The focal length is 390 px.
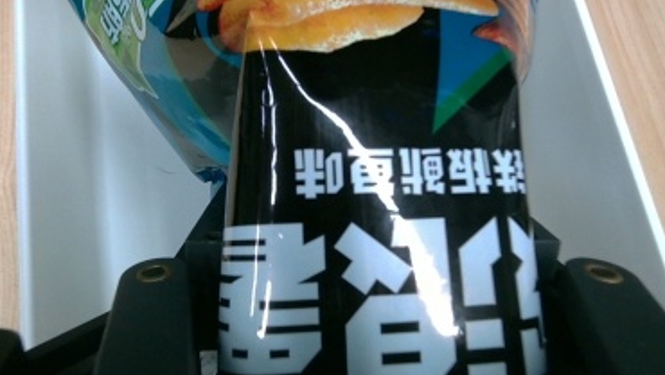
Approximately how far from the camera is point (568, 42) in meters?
0.149

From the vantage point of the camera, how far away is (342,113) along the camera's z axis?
63mm

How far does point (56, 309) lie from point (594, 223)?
0.200 m

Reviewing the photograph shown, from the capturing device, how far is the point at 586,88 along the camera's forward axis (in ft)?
0.477

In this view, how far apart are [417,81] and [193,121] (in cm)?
5.9

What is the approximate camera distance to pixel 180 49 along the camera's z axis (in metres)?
0.078

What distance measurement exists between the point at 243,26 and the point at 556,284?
74mm

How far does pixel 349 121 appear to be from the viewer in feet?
0.208

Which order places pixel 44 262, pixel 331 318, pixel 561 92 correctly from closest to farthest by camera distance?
pixel 331 318
pixel 44 262
pixel 561 92

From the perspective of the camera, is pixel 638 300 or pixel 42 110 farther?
pixel 42 110

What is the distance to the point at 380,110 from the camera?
0.064 metres

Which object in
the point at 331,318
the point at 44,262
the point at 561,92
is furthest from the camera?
the point at 561,92

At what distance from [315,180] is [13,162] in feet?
0.527

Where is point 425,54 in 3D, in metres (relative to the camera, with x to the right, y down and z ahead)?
(0.015, -0.022, 0.065)

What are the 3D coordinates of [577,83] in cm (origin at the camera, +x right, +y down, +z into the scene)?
(9.2, -3.9, 14.8)

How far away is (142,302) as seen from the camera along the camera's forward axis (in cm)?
6.4

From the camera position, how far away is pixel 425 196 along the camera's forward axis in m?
0.064

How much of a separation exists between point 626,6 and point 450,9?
0.301 meters

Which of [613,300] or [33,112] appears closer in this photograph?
[613,300]

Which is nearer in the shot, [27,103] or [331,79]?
[331,79]

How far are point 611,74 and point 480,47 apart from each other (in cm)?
25.7

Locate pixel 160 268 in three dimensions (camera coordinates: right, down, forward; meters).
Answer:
(-0.033, 0.015, 0.074)

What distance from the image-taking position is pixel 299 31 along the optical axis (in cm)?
6.3
